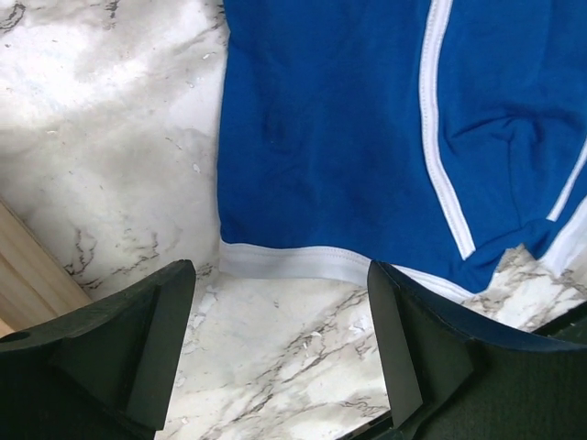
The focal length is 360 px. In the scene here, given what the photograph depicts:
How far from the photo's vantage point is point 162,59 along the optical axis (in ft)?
0.471

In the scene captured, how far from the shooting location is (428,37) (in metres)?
0.162

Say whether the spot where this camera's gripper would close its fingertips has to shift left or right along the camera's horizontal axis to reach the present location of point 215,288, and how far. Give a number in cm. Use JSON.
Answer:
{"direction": "left", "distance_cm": 3.5}

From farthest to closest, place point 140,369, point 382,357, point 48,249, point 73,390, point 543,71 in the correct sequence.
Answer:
point 543,71 → point 48,249 → point 382,357 → point 140,369 → point 73,390

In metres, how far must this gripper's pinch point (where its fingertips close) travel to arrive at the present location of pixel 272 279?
0.044

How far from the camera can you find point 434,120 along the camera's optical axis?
0.179 m

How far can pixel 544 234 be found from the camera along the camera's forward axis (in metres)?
0.223

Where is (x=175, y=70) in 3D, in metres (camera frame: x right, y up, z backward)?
(-0.049, 0.063, -0.146)

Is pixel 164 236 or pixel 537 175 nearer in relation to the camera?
pixel 164 236

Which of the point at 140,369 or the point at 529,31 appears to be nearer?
the point at 140,369

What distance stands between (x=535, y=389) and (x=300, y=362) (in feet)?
0.610

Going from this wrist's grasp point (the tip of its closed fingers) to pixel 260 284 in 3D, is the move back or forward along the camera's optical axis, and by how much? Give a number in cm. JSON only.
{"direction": "forward", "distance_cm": 4.5}

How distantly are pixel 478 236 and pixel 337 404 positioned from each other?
0.479 feet

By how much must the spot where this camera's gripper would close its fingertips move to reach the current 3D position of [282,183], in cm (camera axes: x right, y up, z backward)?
(0.0, 3.8, -2.4)

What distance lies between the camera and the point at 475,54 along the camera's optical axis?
17.1 centimetres

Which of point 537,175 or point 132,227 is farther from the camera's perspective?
point 537,175

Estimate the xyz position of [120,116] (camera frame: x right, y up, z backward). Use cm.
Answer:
(-7.3, 4.4, -14.7)

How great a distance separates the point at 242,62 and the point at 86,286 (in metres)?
0.126

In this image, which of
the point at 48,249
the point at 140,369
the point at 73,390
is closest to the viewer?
the point at 73,390

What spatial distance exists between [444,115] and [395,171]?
3.7 cm

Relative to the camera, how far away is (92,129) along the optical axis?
146mm

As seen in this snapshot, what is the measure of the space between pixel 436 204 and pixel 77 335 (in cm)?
17.4

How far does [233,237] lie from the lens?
17.6 centimetres

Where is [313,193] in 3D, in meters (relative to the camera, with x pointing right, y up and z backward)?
(0.008, 0.015, -0.178)

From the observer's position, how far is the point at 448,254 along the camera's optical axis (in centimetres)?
20.4

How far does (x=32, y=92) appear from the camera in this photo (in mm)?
136

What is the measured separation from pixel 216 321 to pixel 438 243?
13.0cm
